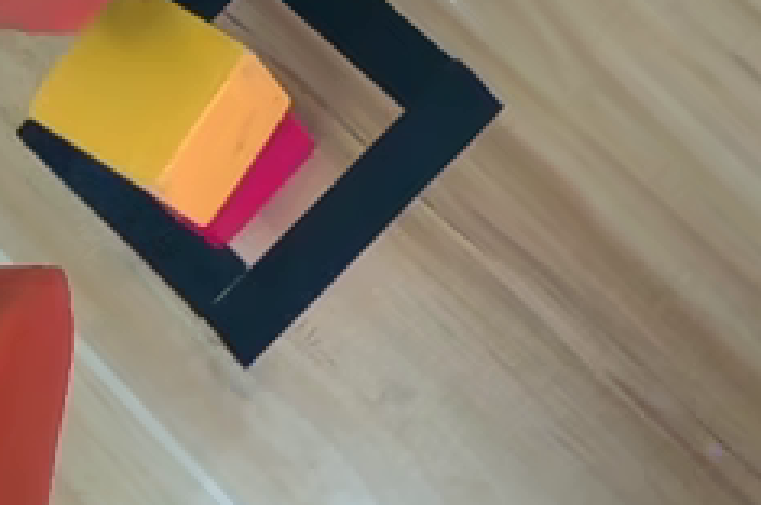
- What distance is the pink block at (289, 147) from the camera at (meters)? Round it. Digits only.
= 0.35
